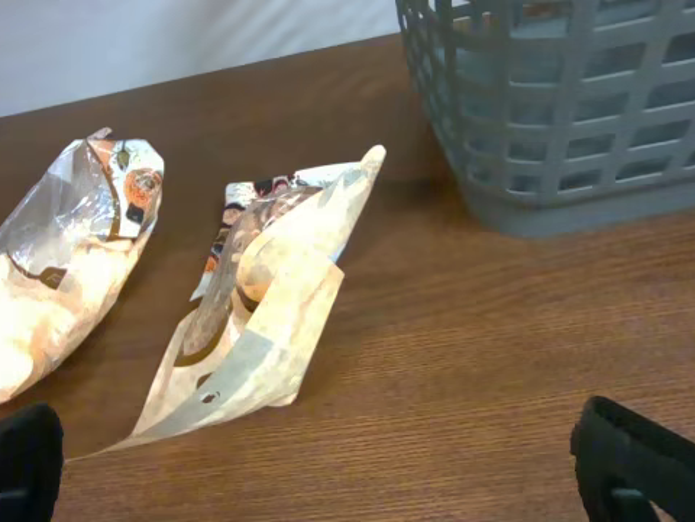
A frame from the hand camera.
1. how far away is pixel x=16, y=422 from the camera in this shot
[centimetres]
Somewhere near 6.8 centimetres.
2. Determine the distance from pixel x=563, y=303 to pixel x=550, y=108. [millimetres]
That's roughly 107 millimetres.
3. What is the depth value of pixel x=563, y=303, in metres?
Around 0.262 metres.
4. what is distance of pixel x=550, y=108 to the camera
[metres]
Looks like 0.219 metres.
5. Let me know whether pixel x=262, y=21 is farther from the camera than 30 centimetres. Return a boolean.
true
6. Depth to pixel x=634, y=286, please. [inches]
I'd estimate 10.3 inches.
